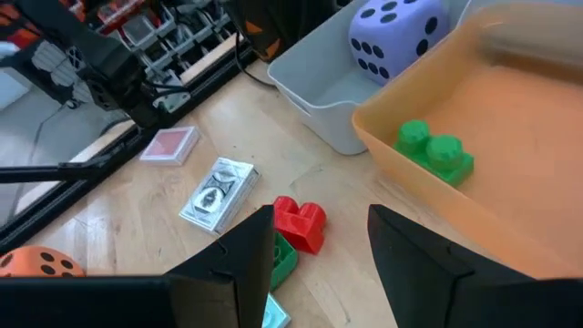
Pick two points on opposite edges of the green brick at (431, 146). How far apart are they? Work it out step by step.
Actual size ≈ 6.8 cm
Edges: (400, 127), (471, 172)
Size in pixels = √((471 - 400)² + (172 - 127)²) = 84 px
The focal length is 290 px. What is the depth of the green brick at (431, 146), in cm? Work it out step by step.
Depth = focal length · actual size / size in pixels = 290 · 6.8 / 84 = 23.5 cm
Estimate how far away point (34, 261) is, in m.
0.334
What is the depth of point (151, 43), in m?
1.822
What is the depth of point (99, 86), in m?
0.450
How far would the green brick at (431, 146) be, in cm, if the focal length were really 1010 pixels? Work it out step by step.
Depth = focal length · actual size / size in pixels = 1010 · 6.8 / 84 = 81.8 cm
